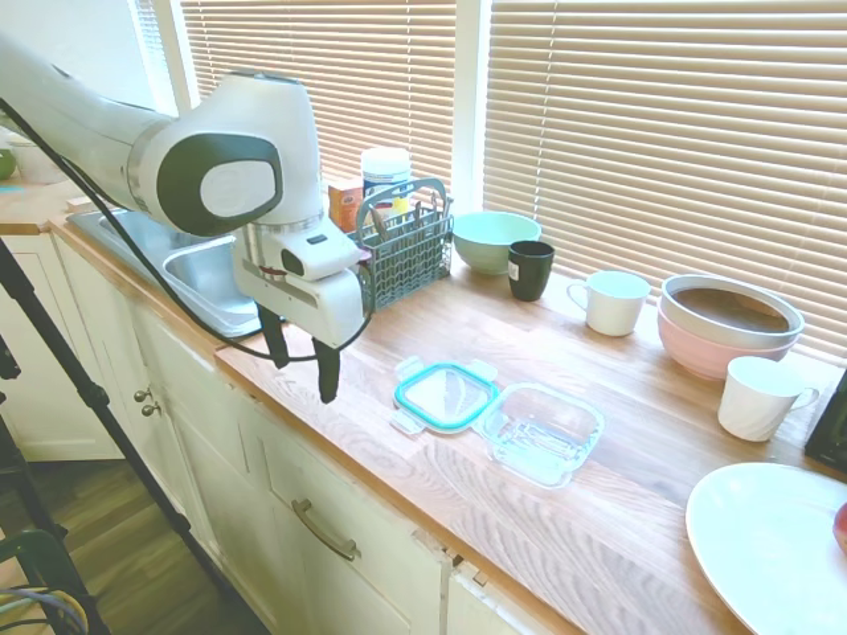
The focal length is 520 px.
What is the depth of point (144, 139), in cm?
42.5
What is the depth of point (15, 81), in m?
0.390
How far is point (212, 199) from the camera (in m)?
0.422
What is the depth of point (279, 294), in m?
0.582
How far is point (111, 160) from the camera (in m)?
0.447
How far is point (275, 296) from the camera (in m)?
0.590
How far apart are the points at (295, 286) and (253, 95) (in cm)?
19.1
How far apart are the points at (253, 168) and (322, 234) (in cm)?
10.8
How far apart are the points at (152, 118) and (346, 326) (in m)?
0.250
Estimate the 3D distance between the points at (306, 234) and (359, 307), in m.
0.090
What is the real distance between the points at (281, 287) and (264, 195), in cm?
14.2
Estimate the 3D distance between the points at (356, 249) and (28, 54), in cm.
29.6
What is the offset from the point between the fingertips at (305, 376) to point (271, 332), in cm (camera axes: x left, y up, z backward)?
3.9, 5.5, 0.8
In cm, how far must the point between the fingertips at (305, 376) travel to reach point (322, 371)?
6.9
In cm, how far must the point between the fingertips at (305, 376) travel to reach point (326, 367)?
7.1
